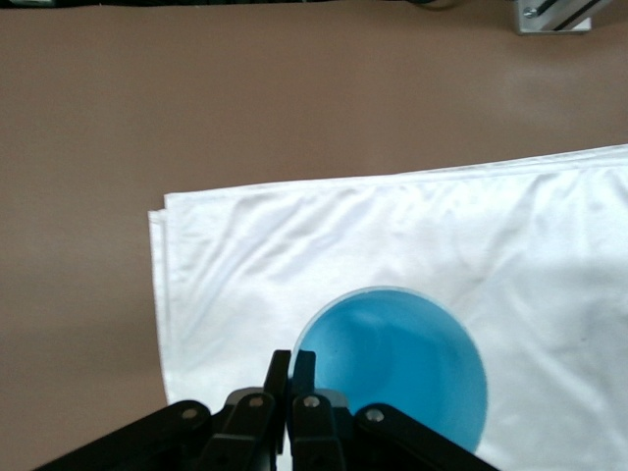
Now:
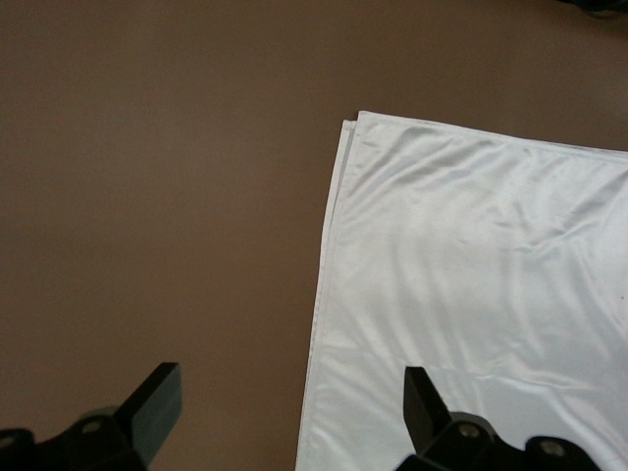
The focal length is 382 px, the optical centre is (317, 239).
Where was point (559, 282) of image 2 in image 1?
[499, 343]
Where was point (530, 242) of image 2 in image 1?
[448, 302]
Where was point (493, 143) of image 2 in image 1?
[356, 190]
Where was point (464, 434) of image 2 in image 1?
on the gripper
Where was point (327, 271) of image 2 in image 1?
hidden
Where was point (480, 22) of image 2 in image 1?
[294, 44]
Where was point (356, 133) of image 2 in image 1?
[170, 226]
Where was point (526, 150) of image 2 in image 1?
[402, 188]
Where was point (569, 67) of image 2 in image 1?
[423, 73]
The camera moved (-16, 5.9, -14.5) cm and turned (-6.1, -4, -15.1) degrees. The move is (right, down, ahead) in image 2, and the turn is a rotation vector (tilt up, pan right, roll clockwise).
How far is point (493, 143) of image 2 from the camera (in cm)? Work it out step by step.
Same point in image 1: (356, 190)
Lens distortion: small
Without the rotation = (356, 190) rotated by (6.1, 4, 15.1) degrees = (401, 164)
Shift in x = 401 - 493 = -92 px
Pixels from centre = 401 - 317 = 84 px
Depth = (focal length × move right - pixels from centre × move ahead) / shift = (382 × (-16) - 84 × (-14.5)) / (-92) = (-6112 - (-1218)) / (-92) = -4894 / (-92) = 53.2 cm
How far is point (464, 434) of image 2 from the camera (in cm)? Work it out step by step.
Same point in image 1: it moves with the camera, so can't triangulate
Depth ≈ 10.2 cm
